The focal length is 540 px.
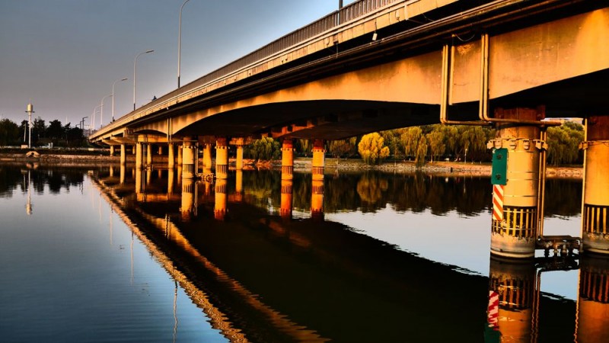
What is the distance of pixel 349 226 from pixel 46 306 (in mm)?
20332

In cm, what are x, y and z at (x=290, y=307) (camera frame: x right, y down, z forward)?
(-37, 356, 1409)

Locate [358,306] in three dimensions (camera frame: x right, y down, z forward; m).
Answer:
(1.47, 3.64, 14.51)

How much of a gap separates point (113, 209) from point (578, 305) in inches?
1126

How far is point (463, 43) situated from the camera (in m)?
20.2

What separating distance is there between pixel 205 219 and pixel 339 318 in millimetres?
19841

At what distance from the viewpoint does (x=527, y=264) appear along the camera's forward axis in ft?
66.2

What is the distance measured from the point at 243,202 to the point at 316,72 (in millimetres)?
16941

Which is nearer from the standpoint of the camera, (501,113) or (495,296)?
(495,296)

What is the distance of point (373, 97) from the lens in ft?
84.4

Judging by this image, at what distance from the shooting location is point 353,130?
192 ft

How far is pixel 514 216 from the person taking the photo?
20.2 meters

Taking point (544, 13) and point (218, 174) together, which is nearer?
point (544, 13)

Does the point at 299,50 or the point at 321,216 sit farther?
the point at 321,216

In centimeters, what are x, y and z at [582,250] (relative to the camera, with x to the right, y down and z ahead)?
(1178, 334, 2280)

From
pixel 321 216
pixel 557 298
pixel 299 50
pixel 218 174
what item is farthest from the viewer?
pixel 218 174

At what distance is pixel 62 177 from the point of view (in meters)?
67.6

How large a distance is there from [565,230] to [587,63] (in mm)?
17223

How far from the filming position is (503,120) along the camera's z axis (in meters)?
19.5

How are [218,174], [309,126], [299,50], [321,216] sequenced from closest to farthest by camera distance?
[299,50]
[321,216]
[309,126]
[218,174]

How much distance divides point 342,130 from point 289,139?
59.7 feet

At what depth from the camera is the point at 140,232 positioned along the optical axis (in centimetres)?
2591

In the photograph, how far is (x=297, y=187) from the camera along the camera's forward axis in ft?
201
